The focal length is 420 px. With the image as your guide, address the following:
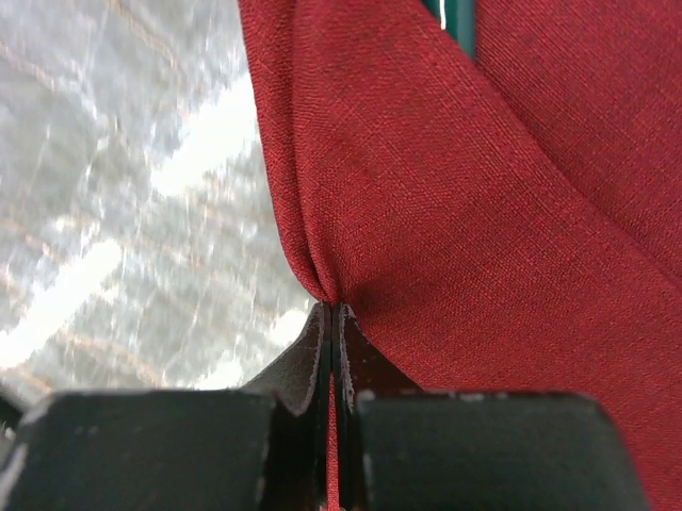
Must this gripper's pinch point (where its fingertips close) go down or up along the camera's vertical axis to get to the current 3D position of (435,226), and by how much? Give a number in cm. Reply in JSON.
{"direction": "up", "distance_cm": 3.0}

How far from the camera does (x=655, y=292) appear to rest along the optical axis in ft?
0.421

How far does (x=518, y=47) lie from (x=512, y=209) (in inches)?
1.79

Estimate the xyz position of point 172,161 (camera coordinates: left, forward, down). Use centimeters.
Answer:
(5.8, 14.4, -3.3)

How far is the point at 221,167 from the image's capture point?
14.2 centimetres

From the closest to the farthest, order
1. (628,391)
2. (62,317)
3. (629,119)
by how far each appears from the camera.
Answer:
1. (629,119)
2. (628,391)
3. (62,317)

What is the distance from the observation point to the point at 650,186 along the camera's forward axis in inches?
4.79

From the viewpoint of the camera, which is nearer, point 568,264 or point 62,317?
point 568,264

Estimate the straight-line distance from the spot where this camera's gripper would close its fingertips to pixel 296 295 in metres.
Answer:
0.016

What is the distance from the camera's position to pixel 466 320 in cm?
14.0

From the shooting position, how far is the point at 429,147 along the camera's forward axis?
12.4cm

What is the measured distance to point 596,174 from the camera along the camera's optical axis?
4.83 inches

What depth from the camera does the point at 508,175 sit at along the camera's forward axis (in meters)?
0.123

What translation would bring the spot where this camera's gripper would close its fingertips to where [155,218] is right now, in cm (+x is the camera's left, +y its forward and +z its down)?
(6.5, 0.3, -3.5)

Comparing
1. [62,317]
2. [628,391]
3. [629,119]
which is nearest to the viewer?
[629,119]

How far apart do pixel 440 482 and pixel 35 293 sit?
0.626 feet

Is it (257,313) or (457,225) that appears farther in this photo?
(257,313)

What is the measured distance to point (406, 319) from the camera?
144 millimetres

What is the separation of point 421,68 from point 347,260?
62 mm

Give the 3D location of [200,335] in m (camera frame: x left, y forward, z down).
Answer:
(0.055, 0.166, 0.032)

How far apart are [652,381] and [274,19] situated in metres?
0.167

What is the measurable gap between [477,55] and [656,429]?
0.457ft

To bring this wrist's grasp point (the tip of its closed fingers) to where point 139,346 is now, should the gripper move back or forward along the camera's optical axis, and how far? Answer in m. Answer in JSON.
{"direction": "forward", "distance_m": 0.022}

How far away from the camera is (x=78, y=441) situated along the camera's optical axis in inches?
1.26

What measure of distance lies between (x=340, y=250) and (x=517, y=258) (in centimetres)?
5.6

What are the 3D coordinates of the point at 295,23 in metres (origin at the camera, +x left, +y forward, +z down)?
(0.012, 0.119, -0.067)
